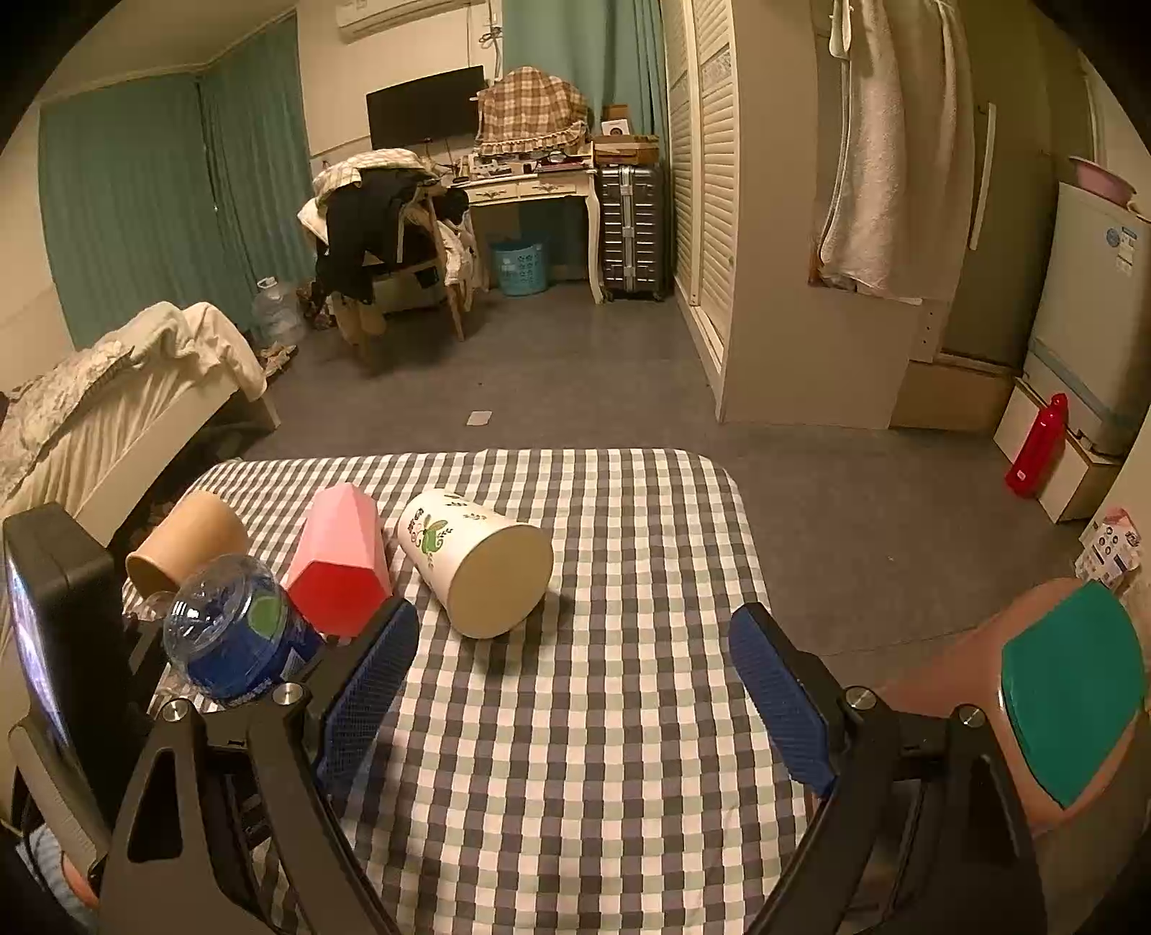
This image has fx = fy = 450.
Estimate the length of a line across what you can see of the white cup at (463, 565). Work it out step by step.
Real span ≈ 9.5 cm
Opposite edges: (396, 537), (541, 598)
Apparent span = √((541 - 396)² + (598 - 537)²) = 157 px
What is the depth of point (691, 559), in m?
0.28
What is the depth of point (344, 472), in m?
0.37
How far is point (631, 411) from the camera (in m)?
1.35
